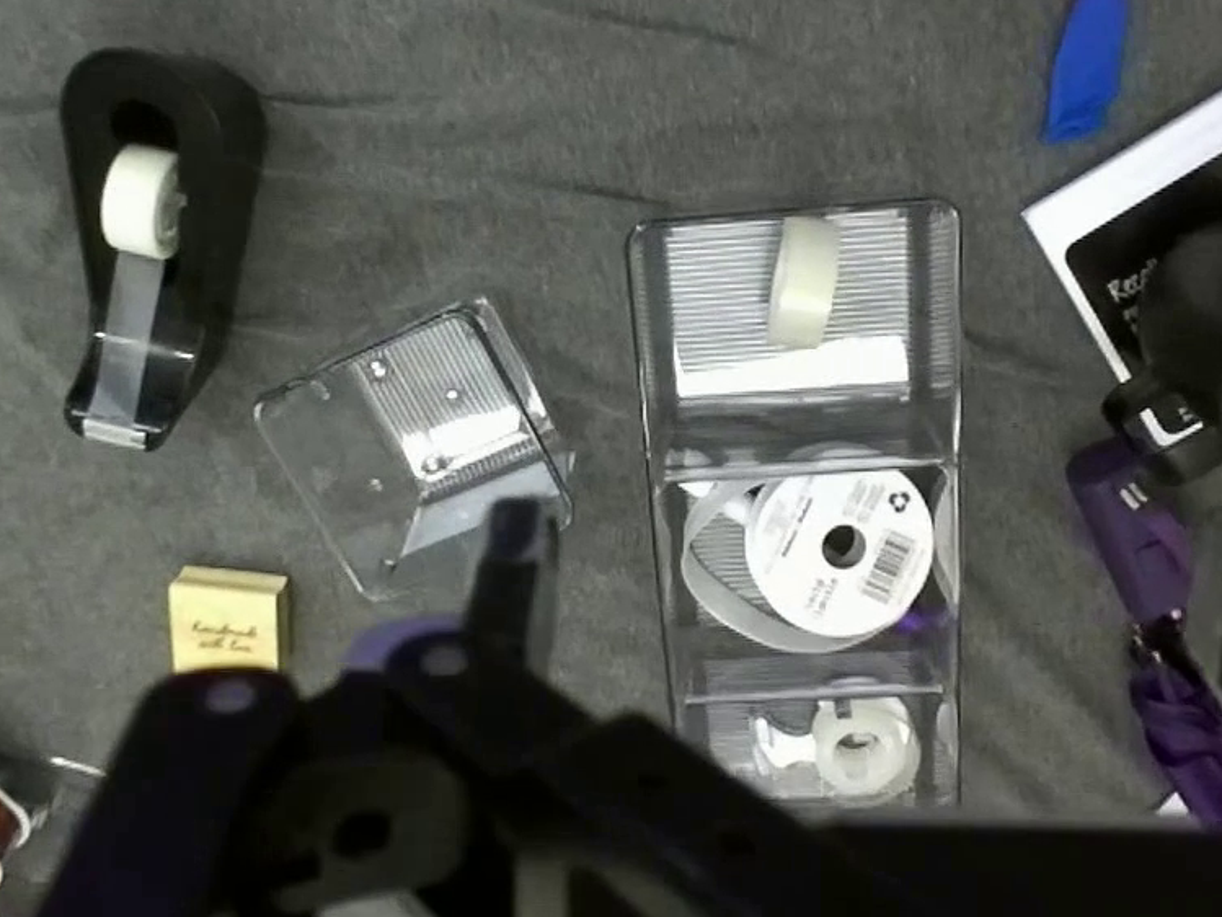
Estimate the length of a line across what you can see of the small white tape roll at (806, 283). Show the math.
True size ≈ 5.4 cm
Opposite edges: (794, 347), (814, 215)
Size in pixels = √((814 − 794)² + (347 − 215)²) = 134 px
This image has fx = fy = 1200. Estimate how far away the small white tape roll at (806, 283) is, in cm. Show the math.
Distance from the camera = focal length × true size ÷ size in pixels = 1200 × 5.4 ÷ 134 = 48.4 cm
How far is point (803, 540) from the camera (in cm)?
53.0
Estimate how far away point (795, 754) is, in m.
0.598
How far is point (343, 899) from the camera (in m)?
0.115
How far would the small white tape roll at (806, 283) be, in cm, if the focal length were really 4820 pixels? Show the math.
Distance from the camera = focal length × true size ÷ size in pixels = 4820 × 5.4 ÷ 134 = 194.2 cm
